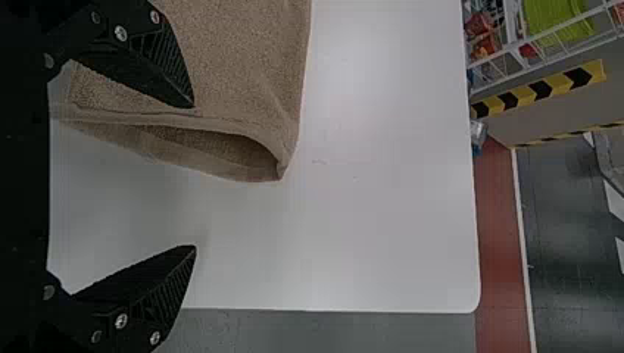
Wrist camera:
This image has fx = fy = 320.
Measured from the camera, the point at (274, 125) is 25.8 centimeters away.
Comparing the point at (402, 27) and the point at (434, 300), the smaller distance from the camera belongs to the point at (434, 300).
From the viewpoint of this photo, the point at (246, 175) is 25.9 centimeters away.
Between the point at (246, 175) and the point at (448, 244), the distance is 30.9 centimeters.
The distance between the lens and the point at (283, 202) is 28.4 centimeters.
